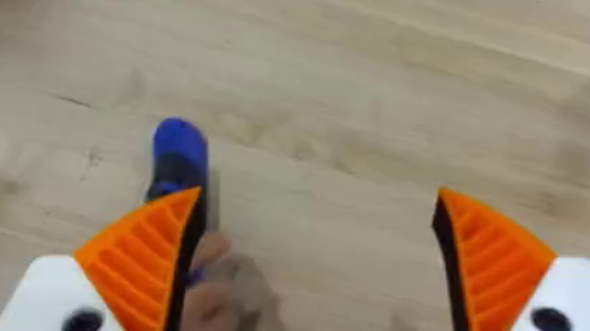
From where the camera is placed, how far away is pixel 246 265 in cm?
40.6

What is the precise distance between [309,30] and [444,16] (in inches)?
4.48

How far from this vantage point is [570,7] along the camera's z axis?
444mm

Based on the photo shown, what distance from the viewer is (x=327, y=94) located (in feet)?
1.33

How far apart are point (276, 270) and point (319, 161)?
9.4 centimetres

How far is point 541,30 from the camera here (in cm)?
44.1

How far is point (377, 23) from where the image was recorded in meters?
0.41

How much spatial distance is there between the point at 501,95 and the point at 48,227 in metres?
0.37

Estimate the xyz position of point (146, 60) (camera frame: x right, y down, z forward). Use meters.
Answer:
(-0.105, -0.075, 0.373)

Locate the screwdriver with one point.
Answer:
(180, 156)

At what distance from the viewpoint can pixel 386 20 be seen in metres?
0.41

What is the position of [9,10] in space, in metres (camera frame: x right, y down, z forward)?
(-0.189, -0.102, 0.350)

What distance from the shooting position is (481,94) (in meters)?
0.43

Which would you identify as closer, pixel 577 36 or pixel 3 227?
pixel 3 227

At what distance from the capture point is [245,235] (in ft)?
1.32

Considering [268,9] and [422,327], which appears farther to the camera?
[422,327]

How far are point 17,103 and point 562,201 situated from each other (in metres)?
0.45
